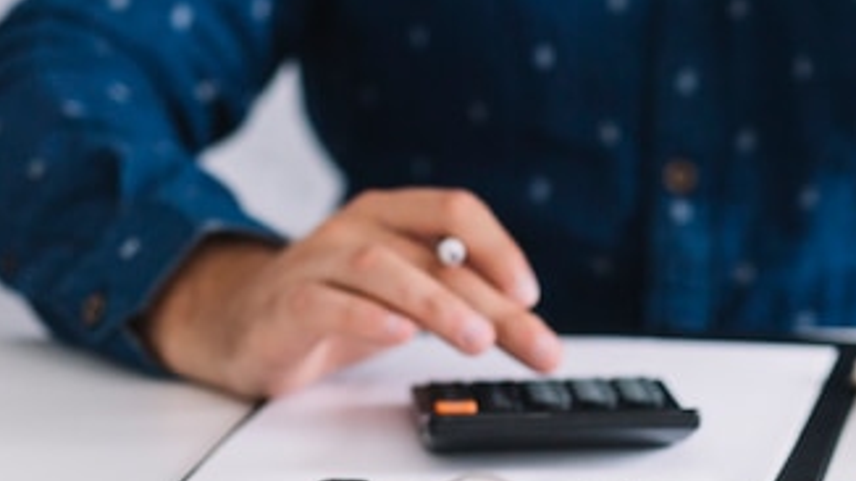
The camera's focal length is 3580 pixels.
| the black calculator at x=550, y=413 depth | 130.1 centimetres |
